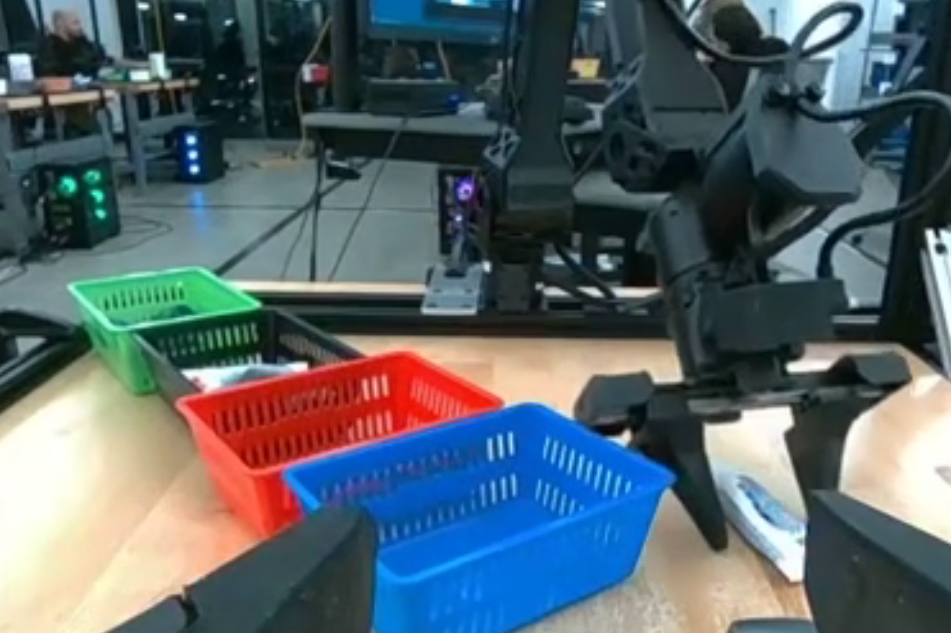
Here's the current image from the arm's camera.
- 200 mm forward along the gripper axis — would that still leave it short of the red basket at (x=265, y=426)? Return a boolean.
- True
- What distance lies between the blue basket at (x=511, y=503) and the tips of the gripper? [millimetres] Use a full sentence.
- The Euclidean distance from the gripper fingertips to the blue basket at (x=511, y=503) is 350 mm.
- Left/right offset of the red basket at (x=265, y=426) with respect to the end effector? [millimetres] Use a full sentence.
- The lateral move that lines the hand up with the red basket at (x=265, y=426) is 154 mm to the left.
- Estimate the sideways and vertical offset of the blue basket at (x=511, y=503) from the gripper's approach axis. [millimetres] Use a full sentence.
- The alignment correction needed for the blue basket at (x=511, y=503) in the gripper's frame is 10 mm to the left and 166 mm down.
